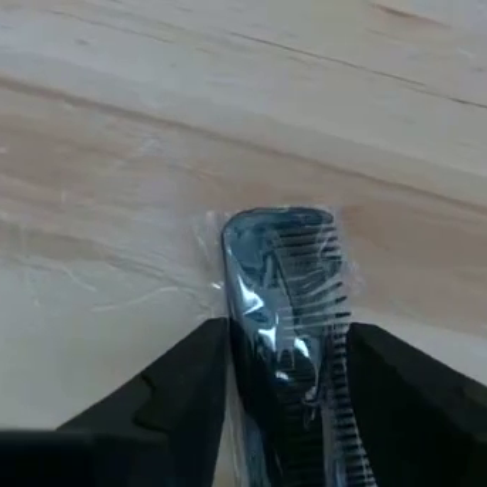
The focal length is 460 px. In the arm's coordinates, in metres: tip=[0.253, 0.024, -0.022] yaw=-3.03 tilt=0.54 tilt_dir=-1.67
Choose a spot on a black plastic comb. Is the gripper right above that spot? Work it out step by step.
Black plastic comb: at (284, 320)
Going straight down, the gripper lands at: (286, 336)
Error right in the picture ≈ -0.003 m
Error up in the picture ≈ 0.003 m
Picture right, in the arm's axes = (cos(yaw), sin(yaw)) = (cos(-3.03), sin(-3.03)) = (-0.994, -0.111)
Picture up, in the arm's axes = (-sin(yaw), cos(yaw)) = (0.111, -0.994)
Move = error right * picture right + error up * picture up = -0.003 * (-0.994, -0.111) + 0.003 * (0.111, -0.994) = (0.003, -0.003) m
Goal = tip + move = (0.253, 0.024) + (0.003, -0.003) = (0.256, 0.021) m
Distance to move = sqrt(0.003^2 + (-0.003)^2) = 0.004 m
Lined up (within 0.02 m)? 0.004 < 0.02, so yes
